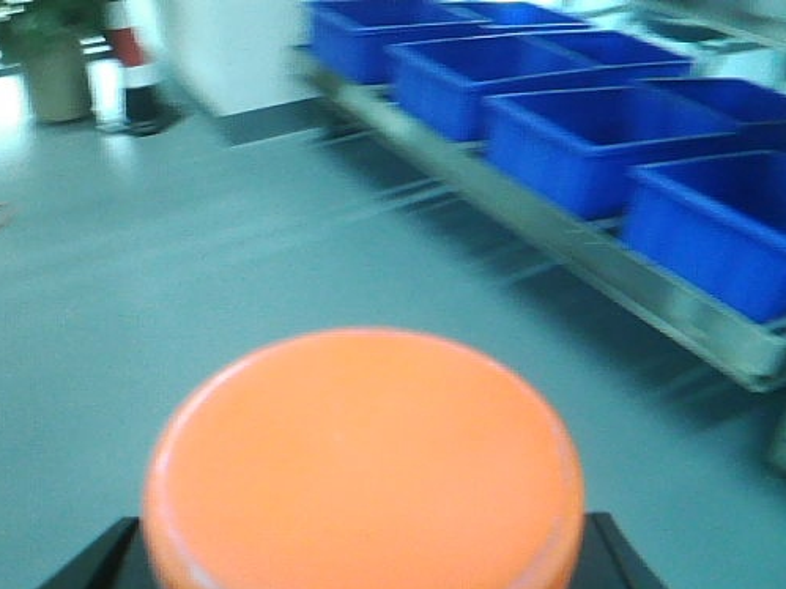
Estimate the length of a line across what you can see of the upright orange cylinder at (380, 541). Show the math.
True size ≈ 4.9 cm
Edge pixels: (145, 541), (580, 541)
Size in pixels = 580 - 145 = 435 px
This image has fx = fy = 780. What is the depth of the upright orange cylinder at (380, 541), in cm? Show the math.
Depth = focal length × true size / size in pixels = 780 × 4.9 / 435 = 8.8 cm
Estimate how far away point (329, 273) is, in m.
2.208
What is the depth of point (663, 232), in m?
1.500
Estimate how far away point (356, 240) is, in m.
2.346
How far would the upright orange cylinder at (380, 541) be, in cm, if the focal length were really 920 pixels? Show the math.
Depth = focal length × true size / size in pixels = 920 × 4.9 / 435 = 10.4 cm
